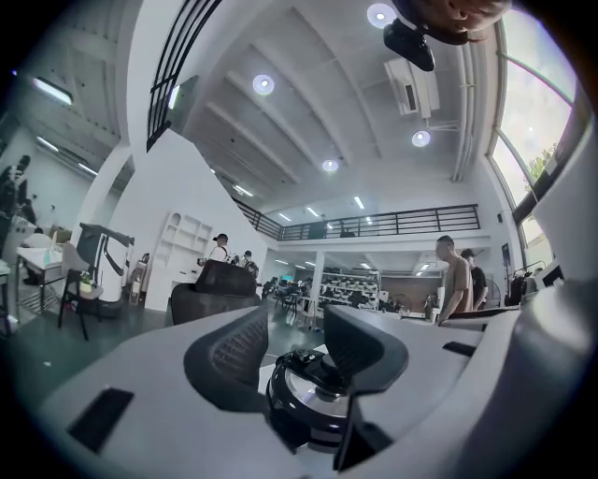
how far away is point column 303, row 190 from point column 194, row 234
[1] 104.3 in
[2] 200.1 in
2
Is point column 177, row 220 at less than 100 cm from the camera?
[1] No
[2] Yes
1
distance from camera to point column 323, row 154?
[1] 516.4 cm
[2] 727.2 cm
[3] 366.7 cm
1
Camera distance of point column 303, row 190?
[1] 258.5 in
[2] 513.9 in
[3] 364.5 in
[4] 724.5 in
1
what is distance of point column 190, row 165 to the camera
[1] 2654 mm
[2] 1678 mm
1
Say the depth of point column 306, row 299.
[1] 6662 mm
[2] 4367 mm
2
